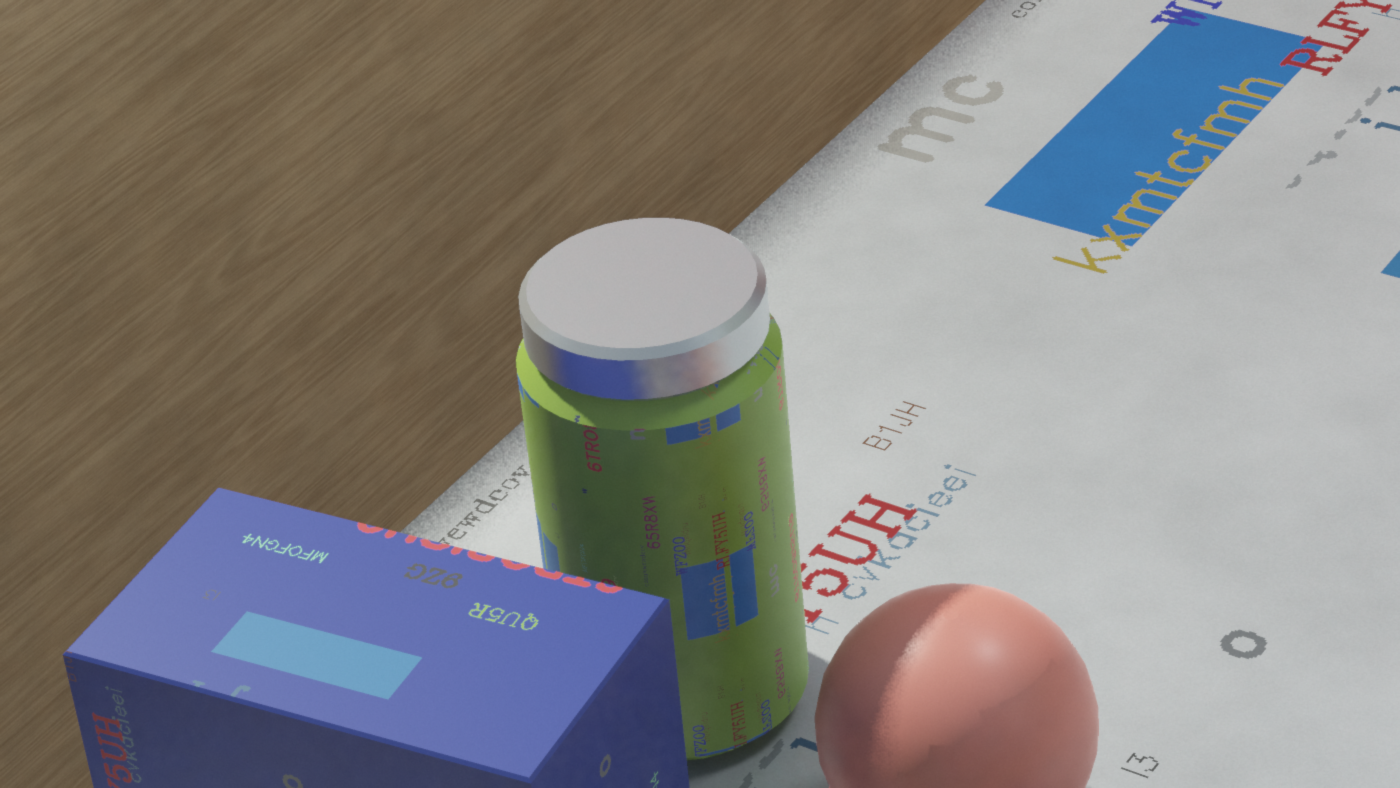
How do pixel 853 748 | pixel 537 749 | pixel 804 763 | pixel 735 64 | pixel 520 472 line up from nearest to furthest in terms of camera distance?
pixel 537 749 < pixel 853 748 < pixel 804 763 < pixel 520 472 < pixel 735 64

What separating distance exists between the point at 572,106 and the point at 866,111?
0.30m

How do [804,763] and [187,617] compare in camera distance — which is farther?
[804,763]

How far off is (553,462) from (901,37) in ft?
2.66

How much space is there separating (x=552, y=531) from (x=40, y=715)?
426mm

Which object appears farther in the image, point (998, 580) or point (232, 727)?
point (998, 580)

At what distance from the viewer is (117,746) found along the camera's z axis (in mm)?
846

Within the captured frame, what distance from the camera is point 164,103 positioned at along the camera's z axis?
1.23 m

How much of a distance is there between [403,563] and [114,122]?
39.6 centimetres

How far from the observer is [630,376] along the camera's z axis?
0.84 meters

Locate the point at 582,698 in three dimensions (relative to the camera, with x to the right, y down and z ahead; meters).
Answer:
(-0.026, 0.067, 0.808)

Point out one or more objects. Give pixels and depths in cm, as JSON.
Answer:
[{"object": "jar", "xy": [671, 455], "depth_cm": 85.4}]

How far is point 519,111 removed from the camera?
1406 millimetres

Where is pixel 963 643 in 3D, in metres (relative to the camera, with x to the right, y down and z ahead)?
(0.060, 0.057, 0.842)

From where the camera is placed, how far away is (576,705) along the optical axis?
80.6cm

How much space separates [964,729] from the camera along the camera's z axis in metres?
0.83

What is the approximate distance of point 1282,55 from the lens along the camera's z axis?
1.17 m

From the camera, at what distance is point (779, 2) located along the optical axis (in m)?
1.55
